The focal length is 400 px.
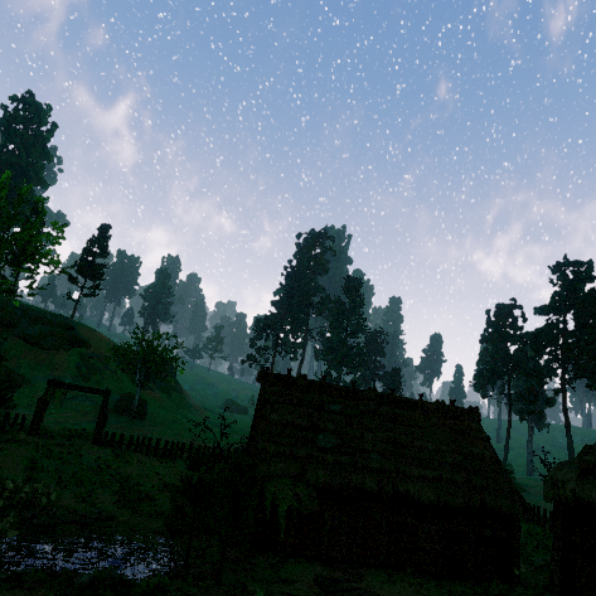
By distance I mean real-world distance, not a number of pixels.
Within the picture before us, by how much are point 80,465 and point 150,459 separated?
19.4ft

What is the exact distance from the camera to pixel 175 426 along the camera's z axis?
47.2 m

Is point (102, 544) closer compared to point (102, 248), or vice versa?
point (102, 544)

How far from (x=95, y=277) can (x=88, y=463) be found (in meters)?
46.8

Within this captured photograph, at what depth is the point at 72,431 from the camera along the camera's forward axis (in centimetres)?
3055

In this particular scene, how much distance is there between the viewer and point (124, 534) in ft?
51.9

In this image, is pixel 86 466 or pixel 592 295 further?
pixel 592 295

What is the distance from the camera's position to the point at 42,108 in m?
79.3

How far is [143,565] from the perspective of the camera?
540 inches

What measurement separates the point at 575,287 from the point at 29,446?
7033 centimetres

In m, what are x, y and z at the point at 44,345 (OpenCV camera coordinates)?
(-32.72, 6.43, 51.19)

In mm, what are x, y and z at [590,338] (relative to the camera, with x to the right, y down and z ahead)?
(42611, 6236, 59122)

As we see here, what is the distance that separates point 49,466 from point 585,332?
218 ft

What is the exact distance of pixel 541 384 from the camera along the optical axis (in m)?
58.3

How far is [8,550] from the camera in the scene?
12489 millimetres

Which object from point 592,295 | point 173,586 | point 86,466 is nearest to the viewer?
point 173,586

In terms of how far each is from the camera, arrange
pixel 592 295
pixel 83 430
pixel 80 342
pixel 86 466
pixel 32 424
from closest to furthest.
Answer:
pixel 86 466 < pixel 32 424 < pixel 83 430 < pixel 80 342 < pixel 592 295

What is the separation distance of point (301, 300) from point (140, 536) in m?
59.9

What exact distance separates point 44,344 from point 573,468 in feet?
186

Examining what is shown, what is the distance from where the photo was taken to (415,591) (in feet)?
41.4

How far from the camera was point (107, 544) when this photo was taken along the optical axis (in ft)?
48.3

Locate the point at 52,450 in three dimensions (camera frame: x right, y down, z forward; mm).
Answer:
(-14066, 8799, 22145)
